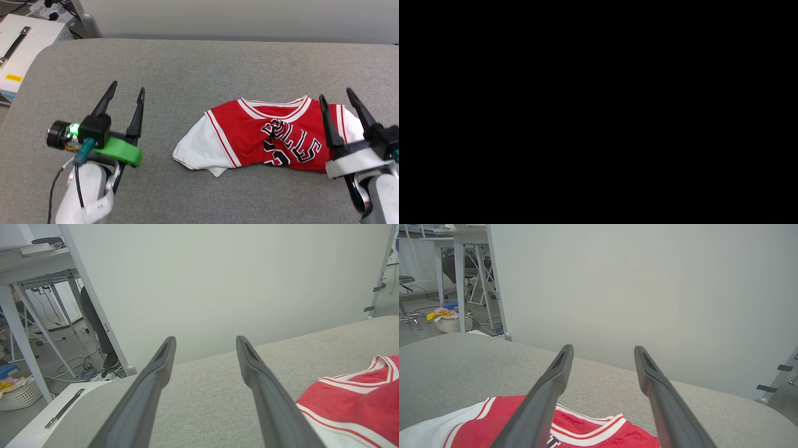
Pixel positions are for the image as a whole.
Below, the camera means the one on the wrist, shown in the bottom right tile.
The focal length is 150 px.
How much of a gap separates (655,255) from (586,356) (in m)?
0.48

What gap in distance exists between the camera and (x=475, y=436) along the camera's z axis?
0.18 meters

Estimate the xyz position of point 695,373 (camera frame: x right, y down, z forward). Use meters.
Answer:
(0.370, 0.145, 0.576)

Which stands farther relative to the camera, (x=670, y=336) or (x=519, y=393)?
(x=670, y=336)

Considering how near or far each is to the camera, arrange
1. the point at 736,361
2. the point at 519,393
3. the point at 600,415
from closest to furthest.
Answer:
1. the point at 600,415
2. the point at 519,393
3. the point at 736,361

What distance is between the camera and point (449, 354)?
15.79 inches

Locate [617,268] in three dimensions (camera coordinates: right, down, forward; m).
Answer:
(0.068, -0.231, 0.527)

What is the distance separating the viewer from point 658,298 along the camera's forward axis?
0.52 metres

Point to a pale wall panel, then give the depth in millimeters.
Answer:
(632, 285), 532 millimeters

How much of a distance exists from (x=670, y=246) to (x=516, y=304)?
0.69 m

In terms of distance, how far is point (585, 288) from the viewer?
592 mm

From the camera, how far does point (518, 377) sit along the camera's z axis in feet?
1.12

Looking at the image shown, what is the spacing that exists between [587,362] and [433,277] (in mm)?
3358

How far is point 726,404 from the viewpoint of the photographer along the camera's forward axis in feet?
1.10

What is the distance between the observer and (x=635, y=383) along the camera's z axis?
37.3 cm

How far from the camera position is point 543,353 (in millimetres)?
469

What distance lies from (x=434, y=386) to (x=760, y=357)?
88.8cm
